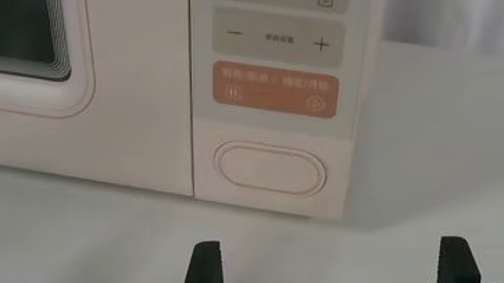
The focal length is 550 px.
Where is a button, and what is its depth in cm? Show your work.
Pixel: (254, 167)
Endpoints: (214, 160), (325, 176)
Size in the image = sqrt((325 - 214)**2 + (176 - 160)**2) = 112 px
Actual size ~ 5.7 cm
Depth = focal length * actual size / size in the image = 550 * 5.7 / 112 = 28.0 cm
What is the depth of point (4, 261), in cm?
26.3
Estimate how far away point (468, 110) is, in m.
0.426
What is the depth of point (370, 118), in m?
0.403
